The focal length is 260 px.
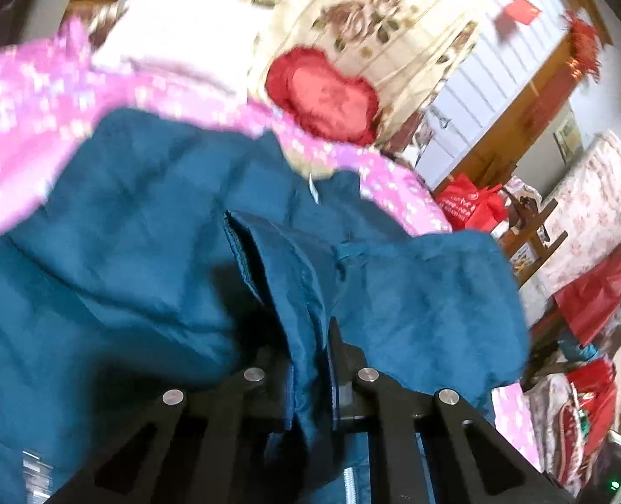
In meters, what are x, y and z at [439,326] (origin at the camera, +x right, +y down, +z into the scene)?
(0.093, 0.053, 0.169)

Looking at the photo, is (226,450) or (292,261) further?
(292,261)

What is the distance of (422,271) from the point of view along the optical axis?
19.7 centimetres

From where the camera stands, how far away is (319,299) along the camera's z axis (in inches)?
4.20

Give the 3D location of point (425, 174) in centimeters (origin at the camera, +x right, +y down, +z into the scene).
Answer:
(59.3, -40.1, 122.7)

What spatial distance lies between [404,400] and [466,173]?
146.7 centimetres

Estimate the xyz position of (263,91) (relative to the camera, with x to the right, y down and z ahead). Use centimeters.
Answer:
(-15.3, -53.8, 75.2)

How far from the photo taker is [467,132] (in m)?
1.041

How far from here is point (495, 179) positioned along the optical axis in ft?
3.675

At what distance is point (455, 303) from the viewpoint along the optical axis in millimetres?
187

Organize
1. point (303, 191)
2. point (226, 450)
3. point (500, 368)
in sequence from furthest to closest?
point (303, 191) → point (500, 368) → point (226, 450)

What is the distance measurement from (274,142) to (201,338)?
33.8 centimetres

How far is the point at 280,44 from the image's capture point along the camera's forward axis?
68.3 centimetres

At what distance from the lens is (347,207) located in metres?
0.391

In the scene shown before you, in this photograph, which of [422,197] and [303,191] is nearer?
[303,191]

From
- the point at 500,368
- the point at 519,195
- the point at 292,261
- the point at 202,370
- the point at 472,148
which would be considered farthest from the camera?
the point at 472,148

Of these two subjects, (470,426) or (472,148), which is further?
(472,148)

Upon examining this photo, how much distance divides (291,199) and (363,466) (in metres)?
0.278

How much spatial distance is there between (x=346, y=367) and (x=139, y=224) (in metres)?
0.163

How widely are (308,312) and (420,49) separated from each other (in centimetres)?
106.6

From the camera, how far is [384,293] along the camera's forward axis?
174 millimetres

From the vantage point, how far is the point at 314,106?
780 mm

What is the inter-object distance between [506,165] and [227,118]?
4.531 ft
